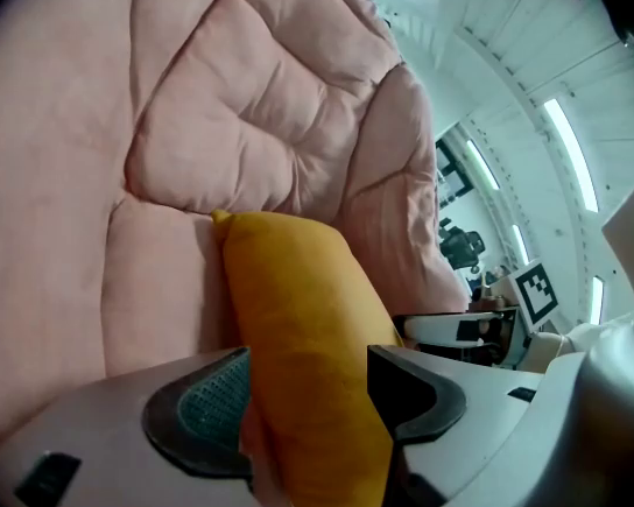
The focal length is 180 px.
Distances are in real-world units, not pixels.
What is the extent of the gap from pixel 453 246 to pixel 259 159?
259.0 cm

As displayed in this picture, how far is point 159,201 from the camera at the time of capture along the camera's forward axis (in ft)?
0.472

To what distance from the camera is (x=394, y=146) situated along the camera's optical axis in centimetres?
33.1

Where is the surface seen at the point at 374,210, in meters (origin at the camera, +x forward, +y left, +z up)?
(0.338, -0.114, 0.086)

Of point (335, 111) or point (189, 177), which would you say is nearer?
point (189, 177)

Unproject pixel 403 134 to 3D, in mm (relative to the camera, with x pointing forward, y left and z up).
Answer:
(324, -189, 259)

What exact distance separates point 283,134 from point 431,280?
338 mm

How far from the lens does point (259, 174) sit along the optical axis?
0.233 metres

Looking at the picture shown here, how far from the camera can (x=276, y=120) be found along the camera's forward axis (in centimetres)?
23.1

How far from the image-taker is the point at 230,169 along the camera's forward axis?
0.198m

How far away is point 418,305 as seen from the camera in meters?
0.261

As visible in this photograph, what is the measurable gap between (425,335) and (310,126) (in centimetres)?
34.0

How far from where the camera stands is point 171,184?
0.484 feet

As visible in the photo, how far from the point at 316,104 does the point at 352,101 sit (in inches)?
3.45

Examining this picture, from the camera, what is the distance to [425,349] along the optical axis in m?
0.155

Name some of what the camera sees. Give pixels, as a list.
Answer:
- cushion (291,315)

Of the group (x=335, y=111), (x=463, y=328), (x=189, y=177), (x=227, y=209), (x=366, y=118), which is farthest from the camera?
(x=366, y=118)

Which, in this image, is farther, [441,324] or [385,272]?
[385,272]
